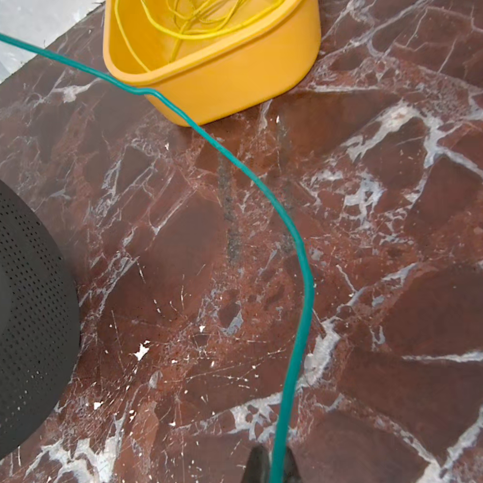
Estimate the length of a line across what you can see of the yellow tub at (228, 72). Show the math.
Physical size ≈ 15.7 cm
Opposite edges: (103, 53), (317, 53)
Size in pixels = 317 - 103 = 214 px
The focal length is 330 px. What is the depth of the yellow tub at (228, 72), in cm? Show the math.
Distance = focal length × physical size / size in pixels = 330 × 15.7 / 214 = 24.2 cm
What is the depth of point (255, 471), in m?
0.080
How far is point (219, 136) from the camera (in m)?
0.271
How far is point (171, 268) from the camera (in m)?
0.253
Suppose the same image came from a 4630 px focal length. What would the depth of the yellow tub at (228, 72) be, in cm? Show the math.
Distance = focal length × physical size / size in pixels = 4630 × 15.7 / 214 = 339.7 cm
